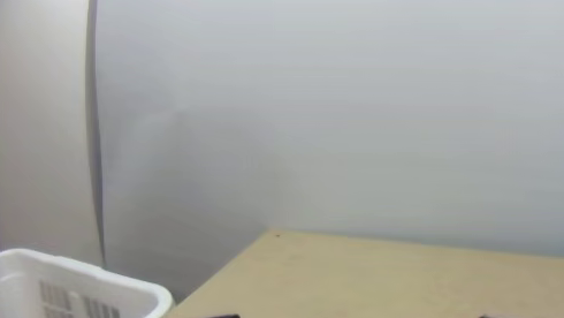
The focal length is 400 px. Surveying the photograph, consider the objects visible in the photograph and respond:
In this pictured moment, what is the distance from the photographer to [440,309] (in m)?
0.327

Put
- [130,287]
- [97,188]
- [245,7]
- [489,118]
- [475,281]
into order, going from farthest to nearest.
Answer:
[97,188] > [245,7] > [489,118] > [130,287] > [475,281]

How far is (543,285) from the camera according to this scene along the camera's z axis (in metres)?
0.352

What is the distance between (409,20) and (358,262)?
328mm

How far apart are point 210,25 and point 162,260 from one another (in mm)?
421

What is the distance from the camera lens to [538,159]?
0.472m

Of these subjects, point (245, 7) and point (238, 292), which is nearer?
point (238, 292)

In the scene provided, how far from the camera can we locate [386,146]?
543 millimetres

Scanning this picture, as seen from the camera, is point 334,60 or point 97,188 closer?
point 334,60

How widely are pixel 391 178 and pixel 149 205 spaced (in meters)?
0.428

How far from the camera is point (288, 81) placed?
0.571 m

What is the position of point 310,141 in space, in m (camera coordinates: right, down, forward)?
(0.040, -0.026, 0.576)

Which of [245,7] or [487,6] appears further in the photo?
[245,7]

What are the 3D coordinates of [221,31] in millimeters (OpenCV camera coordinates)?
(-98, -197, 591)

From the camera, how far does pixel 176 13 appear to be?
24.11 inches

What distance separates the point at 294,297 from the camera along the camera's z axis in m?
0.365

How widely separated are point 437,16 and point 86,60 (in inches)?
24.69

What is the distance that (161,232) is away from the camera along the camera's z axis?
695 mm

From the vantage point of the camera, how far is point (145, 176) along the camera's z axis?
2.254 ft

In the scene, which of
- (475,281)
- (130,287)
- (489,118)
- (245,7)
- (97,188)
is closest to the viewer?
(475,281)

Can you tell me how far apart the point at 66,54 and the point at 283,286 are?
0.663 m

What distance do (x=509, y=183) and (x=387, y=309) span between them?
29.2 centimetres

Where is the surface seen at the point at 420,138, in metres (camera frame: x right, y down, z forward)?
(0.189, -0.031, 0.525)
